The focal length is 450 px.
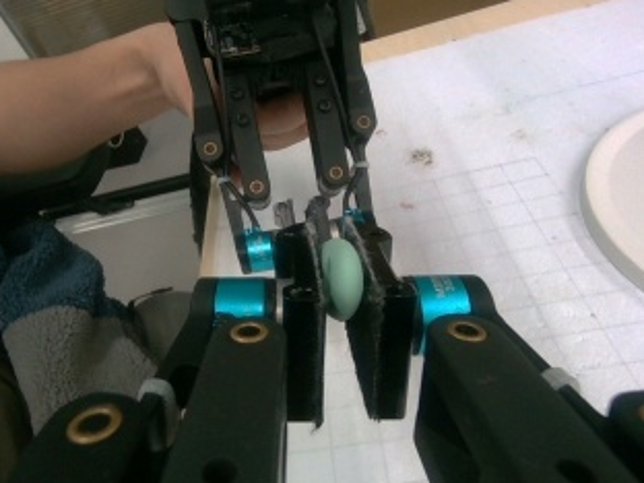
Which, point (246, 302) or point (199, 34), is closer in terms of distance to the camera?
point (246, 302)

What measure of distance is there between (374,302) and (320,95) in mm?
112

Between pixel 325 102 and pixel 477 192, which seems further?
pixel 477 192

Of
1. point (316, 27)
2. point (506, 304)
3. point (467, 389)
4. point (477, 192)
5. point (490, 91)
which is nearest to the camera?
point (467, 389)

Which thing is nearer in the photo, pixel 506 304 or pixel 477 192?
pixel 506 304

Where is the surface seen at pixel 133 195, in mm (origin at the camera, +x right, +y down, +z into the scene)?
(-666, -163, 1524)

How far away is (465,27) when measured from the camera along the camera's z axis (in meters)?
0.49

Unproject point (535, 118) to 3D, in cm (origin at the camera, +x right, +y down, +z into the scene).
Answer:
(16.4, -9.5, 36.2)

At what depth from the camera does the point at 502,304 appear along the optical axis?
25.7 cm

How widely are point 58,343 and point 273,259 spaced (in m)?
0.21

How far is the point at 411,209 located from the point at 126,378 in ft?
0.75

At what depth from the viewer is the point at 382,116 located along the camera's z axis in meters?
0.41

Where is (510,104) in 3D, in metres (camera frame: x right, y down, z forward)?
(0.153, -0.112, 0.381)

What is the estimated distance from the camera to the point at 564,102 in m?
0.37

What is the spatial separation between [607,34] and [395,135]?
216mm

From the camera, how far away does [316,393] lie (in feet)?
0.27

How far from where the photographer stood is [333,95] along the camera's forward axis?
173 millimetres

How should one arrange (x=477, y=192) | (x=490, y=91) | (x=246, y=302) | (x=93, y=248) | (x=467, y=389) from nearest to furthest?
(x=467, y=389) → (x=246, y=302) → (x=477, y=192) → (x=490, y=91) → (x=93, y=248)

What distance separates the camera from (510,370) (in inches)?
2.50

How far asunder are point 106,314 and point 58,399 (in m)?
0.10

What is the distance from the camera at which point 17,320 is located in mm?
296

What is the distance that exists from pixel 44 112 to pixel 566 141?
14.78 inches

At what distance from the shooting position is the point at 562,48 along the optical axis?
1.379 ft
